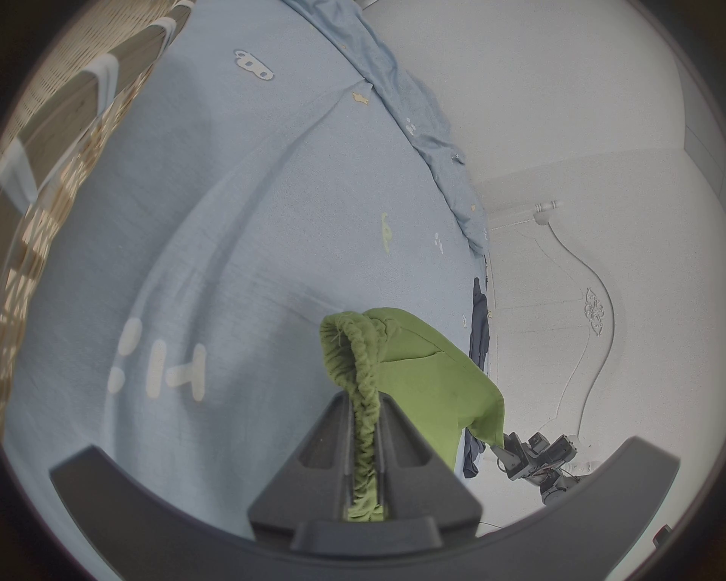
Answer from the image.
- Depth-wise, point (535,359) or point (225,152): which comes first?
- Point (225,152), it seems.
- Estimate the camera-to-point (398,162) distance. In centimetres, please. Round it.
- Maybe 30 centimetres.
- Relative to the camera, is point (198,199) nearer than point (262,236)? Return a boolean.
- true
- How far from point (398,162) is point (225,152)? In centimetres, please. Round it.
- That's roughly 28 centimetres.
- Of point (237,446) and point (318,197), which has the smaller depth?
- The closer one is point (237,446).
